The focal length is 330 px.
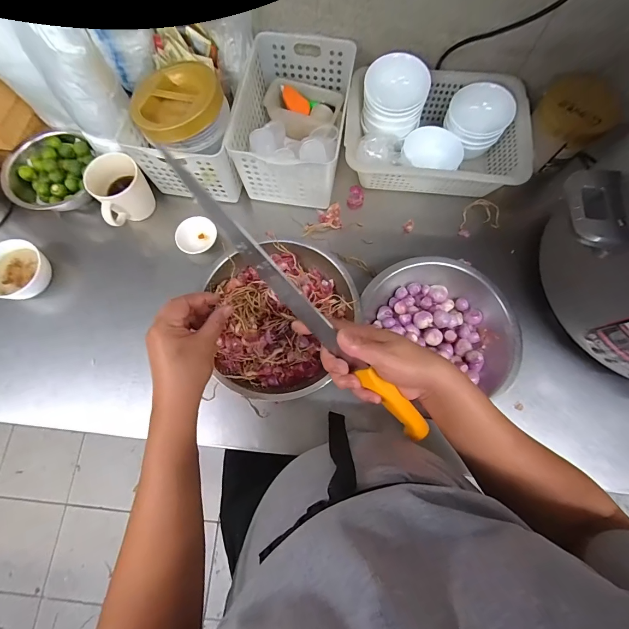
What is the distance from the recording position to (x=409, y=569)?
0.718 feet

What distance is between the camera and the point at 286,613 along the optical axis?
213mm

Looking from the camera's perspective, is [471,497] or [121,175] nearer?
[471,497]

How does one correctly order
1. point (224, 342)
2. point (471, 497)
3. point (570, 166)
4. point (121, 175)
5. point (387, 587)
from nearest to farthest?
point (387, 587) < point (471, 497) < point (224, 342) < point (121, 175) < point (570, 166)

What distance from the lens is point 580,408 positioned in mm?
544

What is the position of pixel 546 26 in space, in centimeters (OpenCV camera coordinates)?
(39.0, -48.3, 55.7)

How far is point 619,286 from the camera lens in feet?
1.360

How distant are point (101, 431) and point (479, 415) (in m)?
0.554

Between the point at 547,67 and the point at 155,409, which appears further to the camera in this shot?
the point at 547,67

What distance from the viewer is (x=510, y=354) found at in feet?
1.700

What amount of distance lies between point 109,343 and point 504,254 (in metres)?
0.740

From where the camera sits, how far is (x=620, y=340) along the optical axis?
1.487 ft

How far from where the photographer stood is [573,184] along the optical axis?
15.99 inches

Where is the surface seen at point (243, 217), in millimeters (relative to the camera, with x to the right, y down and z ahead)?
(-151, -206, 703)

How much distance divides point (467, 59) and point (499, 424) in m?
0.656

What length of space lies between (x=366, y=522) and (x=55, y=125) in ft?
2.745

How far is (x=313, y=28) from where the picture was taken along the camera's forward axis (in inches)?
23.01

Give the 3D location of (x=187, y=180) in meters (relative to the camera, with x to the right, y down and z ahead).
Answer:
(-0.229, -0.241, 0.597)

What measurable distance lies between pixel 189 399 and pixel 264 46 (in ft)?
2.114

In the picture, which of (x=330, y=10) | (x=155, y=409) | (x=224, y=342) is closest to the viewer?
(x=155, y=409)

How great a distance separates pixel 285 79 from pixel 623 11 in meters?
0.569

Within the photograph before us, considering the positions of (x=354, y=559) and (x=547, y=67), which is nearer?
(x=354, y=559)

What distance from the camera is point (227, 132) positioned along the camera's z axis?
539 millimetres
